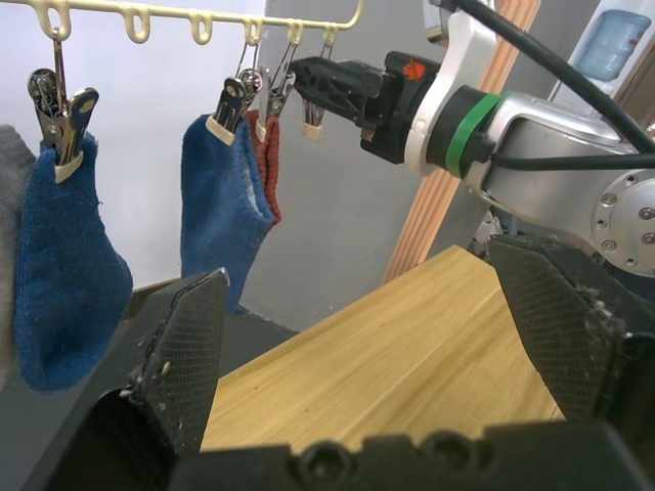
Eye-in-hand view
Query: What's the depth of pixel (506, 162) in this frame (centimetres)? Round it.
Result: 20 centimetres
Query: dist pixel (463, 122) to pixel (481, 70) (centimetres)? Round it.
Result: 4 centimetres
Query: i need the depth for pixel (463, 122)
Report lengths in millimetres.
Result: 210 millimetres
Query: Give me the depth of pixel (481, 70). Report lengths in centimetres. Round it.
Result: 22 centimetres
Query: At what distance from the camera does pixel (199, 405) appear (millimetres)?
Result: 79 millimetres
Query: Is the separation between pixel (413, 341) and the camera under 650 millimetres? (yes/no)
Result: Yes
